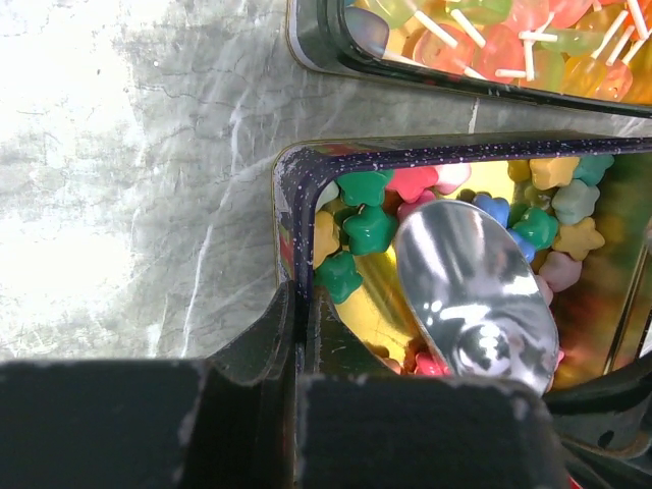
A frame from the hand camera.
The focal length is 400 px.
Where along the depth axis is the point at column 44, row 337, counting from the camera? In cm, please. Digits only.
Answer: 15.7
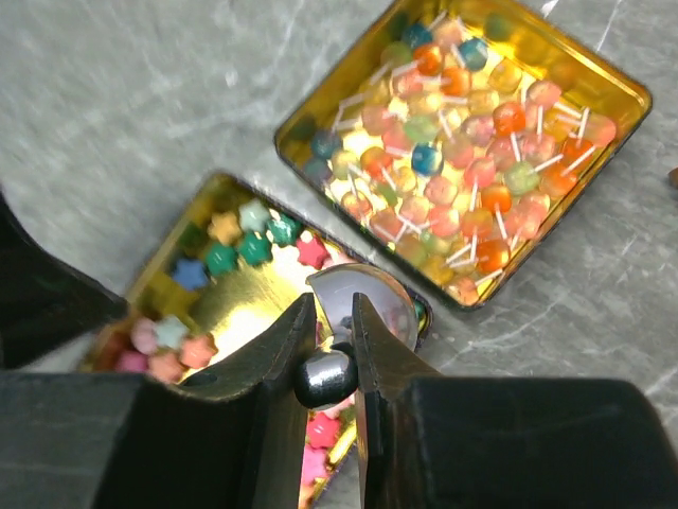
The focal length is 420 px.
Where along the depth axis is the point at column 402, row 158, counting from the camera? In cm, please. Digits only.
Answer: 29.7
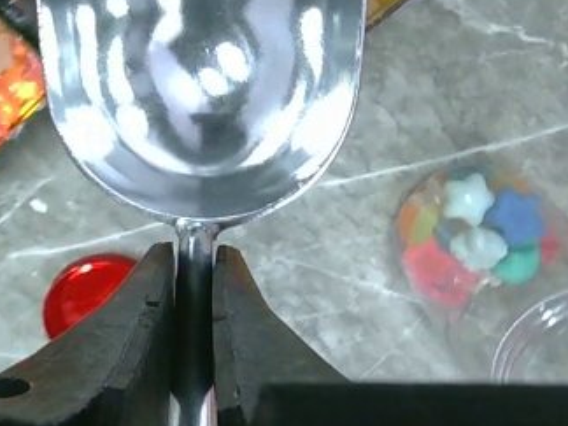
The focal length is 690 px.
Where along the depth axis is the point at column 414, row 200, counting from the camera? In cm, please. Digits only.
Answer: 34.1
